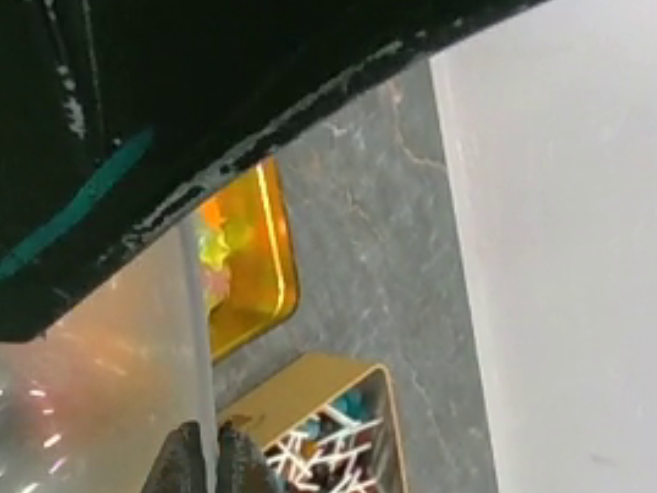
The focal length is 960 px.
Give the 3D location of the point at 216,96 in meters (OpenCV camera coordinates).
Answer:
(-0.010, -0.013, 0.085)

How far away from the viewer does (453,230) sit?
688mm

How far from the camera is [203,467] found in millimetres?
119

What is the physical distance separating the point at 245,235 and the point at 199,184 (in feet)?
1.301

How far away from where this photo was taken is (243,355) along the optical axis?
525 mm

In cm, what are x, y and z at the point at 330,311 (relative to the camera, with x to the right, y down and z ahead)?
(0.0, 4.0, 58.5)

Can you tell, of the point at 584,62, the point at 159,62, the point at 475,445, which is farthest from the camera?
the point at 475,445

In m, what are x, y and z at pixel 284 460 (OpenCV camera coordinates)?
(-0.025, 0.119, 0.527)

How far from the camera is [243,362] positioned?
52.6cm

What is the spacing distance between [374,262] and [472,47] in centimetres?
15.6

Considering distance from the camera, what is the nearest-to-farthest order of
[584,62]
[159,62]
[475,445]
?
[159,62], [584,62], [475,445]

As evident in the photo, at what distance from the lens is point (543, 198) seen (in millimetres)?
661

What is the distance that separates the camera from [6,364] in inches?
15.37

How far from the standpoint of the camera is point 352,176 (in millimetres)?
592

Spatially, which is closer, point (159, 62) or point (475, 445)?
point (159, 62)

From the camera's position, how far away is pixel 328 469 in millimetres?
561

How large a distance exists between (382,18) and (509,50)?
0.577m

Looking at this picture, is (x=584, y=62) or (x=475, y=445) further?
(x=475, y=445)

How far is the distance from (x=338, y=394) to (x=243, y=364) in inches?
2.21

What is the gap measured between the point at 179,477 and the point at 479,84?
56.9 centimetres

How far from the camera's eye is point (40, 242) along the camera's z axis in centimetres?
10.1

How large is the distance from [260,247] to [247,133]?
39.5cm

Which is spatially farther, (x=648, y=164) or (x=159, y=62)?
(x=648, y=164)
